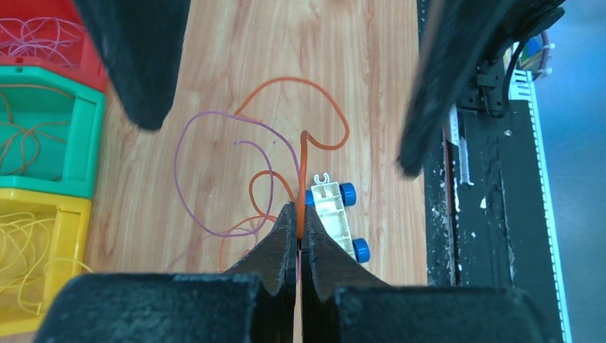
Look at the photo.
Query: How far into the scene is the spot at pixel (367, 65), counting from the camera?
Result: Looks like 45.8 centimetres.
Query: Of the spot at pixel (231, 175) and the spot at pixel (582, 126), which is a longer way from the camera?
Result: The spot at pixel (582, 126) is further.
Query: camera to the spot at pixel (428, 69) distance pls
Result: I'd say 7.0 centimetres.
